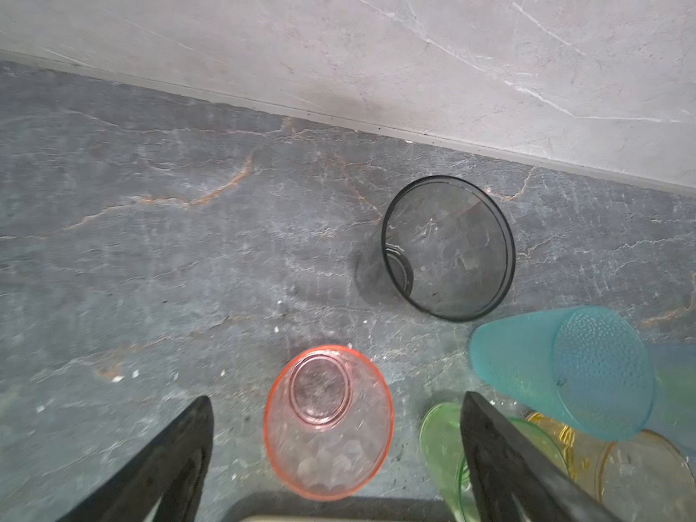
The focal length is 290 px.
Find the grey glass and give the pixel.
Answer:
(447, 246)

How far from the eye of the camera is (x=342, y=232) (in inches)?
12.08

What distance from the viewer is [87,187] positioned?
27.0 cm

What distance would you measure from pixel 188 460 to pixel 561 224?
41.9 cm

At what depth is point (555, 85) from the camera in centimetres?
28.8

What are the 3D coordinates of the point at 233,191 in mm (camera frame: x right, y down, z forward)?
(-118, -68, 294)

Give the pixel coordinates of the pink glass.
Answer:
(328,422)

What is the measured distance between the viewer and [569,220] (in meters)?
0.36

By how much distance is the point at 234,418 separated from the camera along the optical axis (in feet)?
0.85

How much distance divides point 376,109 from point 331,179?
3.77 inches

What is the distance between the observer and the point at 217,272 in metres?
0.28

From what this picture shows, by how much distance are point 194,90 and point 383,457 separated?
0.37 meters

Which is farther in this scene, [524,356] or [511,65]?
[511,65]

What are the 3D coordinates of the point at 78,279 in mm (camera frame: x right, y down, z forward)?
(-243, 15, 255)

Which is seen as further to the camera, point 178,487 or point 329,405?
point 329,405

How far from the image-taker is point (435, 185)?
0.18 meters

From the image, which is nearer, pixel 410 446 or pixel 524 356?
pixel 524 356

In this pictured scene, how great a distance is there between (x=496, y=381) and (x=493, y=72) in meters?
0.27

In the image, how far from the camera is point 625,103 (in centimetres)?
30.1
